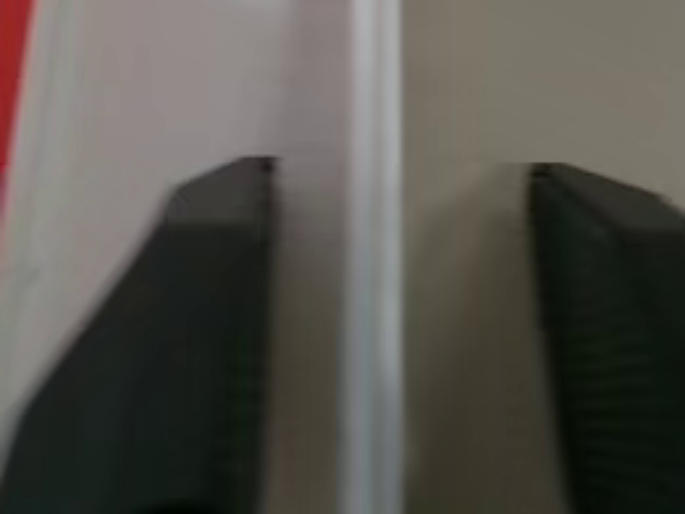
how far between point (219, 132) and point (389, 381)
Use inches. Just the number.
1.4
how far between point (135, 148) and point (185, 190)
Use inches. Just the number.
1.0
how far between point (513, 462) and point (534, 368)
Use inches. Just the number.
0.4
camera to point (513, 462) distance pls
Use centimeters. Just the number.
9.0
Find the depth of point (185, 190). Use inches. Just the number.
3.5
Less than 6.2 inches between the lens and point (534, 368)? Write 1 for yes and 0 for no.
1
